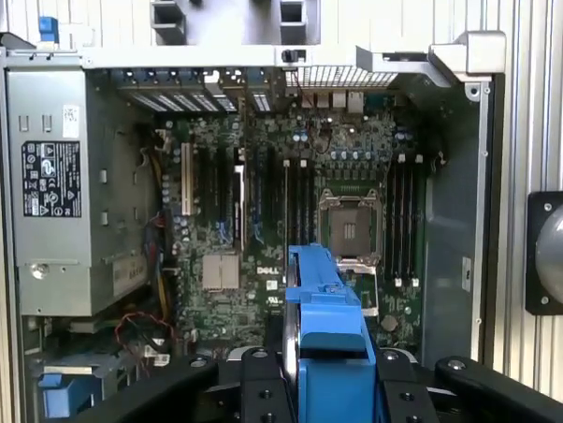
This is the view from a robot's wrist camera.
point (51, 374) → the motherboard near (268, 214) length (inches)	11
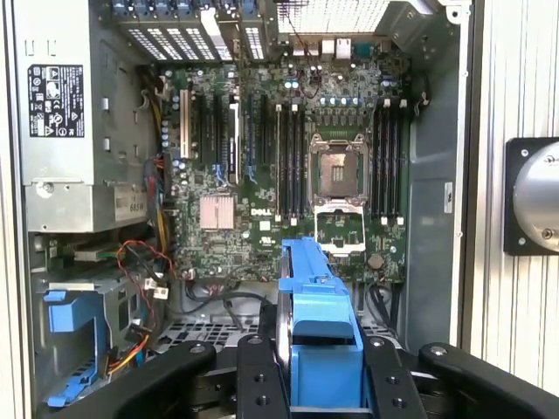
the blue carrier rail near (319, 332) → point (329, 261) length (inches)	14
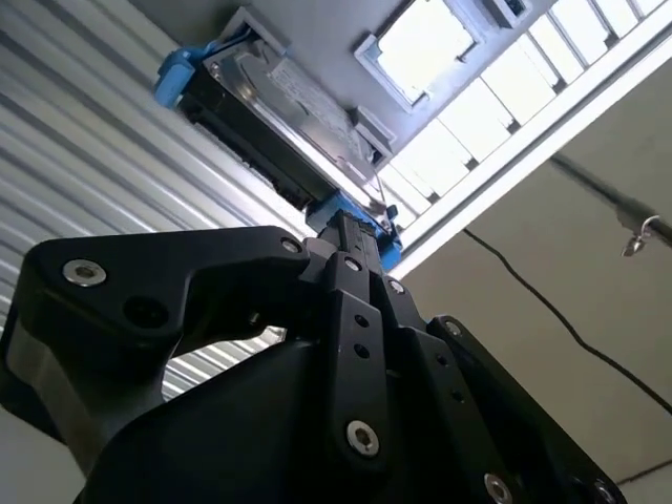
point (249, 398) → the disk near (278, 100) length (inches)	5
